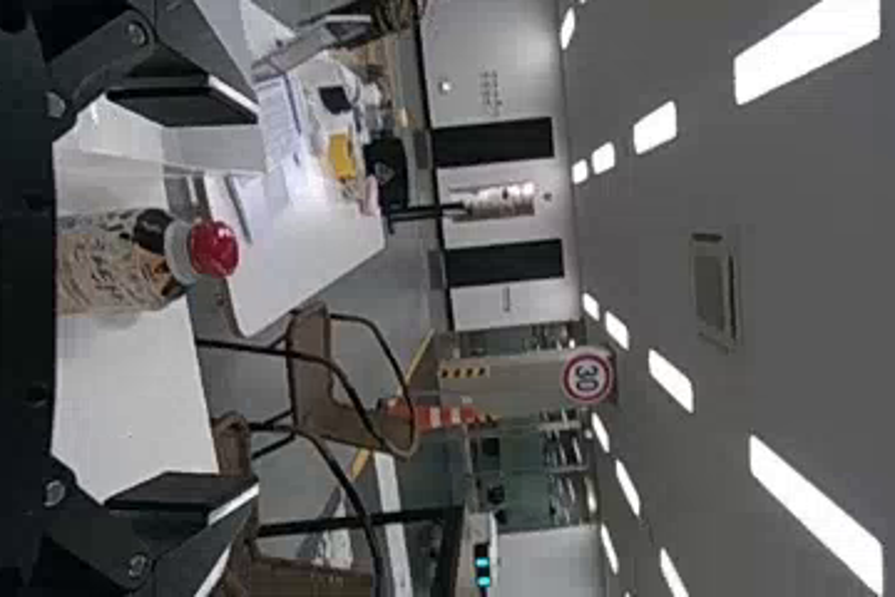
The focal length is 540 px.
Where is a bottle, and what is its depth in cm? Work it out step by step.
Location: (135, 254)
Opposite edges: (145, 209), (149, 308)
Size in pixels = √((149 - 145)² + (308 - 209)²) = 99 px
Physical size ≈ 6.5 cm
Depth = focal length × physical size / size in pixels = 540 × 6.5 / 99 = 35.5 cm
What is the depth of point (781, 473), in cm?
317.8
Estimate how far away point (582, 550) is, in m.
9.350
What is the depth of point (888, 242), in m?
2.158
